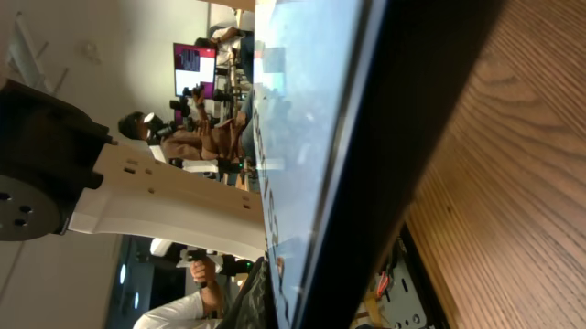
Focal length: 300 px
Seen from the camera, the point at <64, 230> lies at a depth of 208 mm.
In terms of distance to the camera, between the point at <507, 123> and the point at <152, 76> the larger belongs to the point at <152, 76>.
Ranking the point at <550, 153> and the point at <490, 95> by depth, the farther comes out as the point at <490, 95>.
